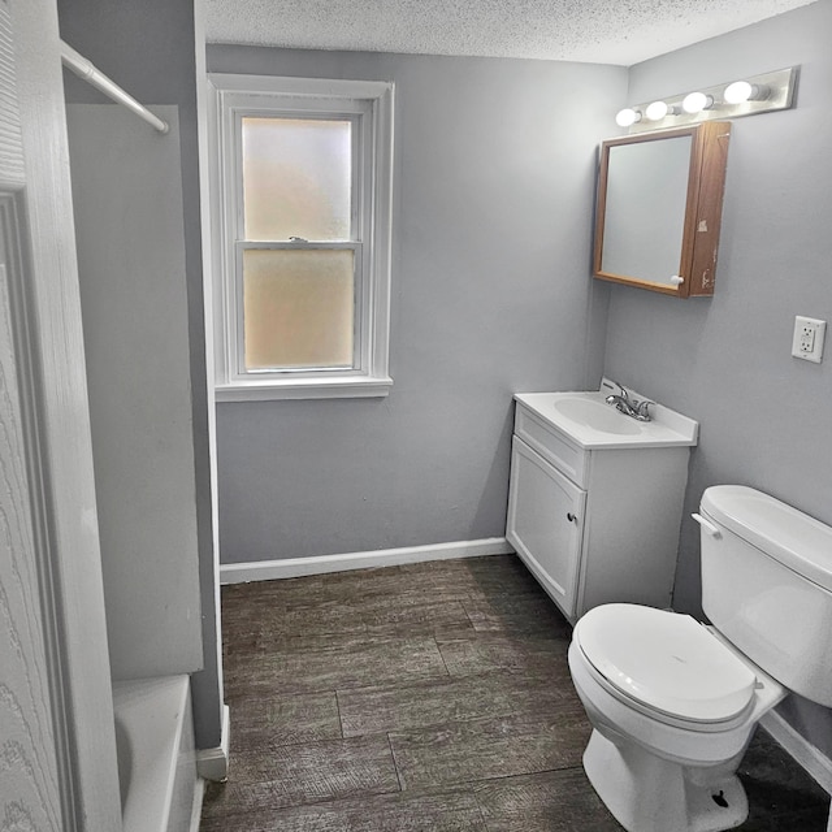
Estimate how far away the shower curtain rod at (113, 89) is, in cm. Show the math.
Edge pixels: (59, 49), (168, 132)
Actual size ≈ 21.3 cm
Size in the image = √((168 - 59)² + (132 - 49)²) = 137 px
Focal length ≈ 760 px
Depth = focal length · actual size / size in the image = 760 · 21.3 / 137 = 118.2 cm
